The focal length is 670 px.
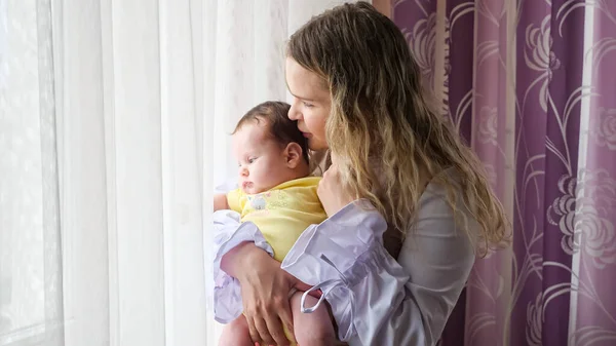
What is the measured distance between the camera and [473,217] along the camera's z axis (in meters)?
1.20

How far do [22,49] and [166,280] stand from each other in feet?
1.37

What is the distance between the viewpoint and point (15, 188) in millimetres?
800

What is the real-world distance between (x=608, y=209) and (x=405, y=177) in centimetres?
95

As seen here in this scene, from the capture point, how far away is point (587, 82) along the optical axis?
6.09ft

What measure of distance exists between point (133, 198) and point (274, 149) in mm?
385

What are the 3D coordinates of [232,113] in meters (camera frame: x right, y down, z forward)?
(-0.15, -0.12, 1.32)

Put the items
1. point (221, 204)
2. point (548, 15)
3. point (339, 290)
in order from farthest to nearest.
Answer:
1. point (548, 15)
2. point (221, 204)
3. point (339, 290)

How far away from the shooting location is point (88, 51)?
0.86 metres

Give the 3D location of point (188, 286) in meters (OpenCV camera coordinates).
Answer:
(-0.18, 0.18, 1.04)

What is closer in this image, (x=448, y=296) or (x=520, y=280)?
(x=448, y=296)

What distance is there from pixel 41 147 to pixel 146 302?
27cm

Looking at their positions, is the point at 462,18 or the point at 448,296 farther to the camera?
the point at 462,18

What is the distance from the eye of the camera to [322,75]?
118 centimetres

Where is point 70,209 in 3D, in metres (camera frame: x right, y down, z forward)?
(-0.30, 0.05, 0.86)

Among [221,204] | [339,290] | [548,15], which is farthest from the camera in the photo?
[548,15]

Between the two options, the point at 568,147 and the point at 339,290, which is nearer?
the point at 339,290

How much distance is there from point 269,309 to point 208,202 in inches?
8.1

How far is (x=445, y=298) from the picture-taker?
3.84ft

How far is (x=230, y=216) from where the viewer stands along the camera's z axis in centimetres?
125

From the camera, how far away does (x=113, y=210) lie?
93cm

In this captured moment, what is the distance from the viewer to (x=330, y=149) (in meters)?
1.26

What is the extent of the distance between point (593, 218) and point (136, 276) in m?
1.37
